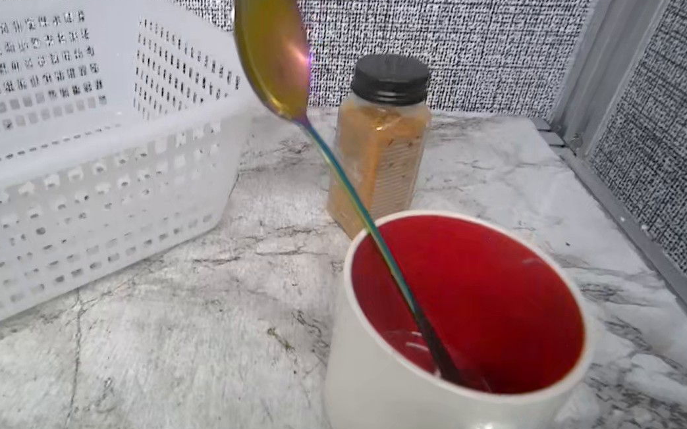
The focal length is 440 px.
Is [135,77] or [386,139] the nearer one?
[386,139]

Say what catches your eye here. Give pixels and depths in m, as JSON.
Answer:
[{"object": "mug", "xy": [390, 420], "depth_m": 0.160}]

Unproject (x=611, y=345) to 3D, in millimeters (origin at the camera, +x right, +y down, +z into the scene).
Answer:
(140, 66, 276)

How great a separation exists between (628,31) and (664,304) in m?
0.251

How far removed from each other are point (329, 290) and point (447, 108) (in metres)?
0.300

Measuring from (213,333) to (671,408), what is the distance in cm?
22.8

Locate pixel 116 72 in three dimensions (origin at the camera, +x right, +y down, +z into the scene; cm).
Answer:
(-20.7, -12.2, 37.0)

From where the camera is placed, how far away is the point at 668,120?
0.419 m

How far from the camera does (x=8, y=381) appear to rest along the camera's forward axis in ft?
0.632

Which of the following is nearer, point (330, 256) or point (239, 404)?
point (239, 404)

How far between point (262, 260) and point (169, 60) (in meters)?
0.162

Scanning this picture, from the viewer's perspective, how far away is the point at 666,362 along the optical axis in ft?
0.892

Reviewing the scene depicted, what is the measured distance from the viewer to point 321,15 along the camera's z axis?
446mm

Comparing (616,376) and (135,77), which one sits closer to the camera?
(616,376)

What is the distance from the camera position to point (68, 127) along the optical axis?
0.355 meters

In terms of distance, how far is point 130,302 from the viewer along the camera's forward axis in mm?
241

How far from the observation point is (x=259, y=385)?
0.713 ft

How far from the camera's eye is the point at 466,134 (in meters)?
0.462
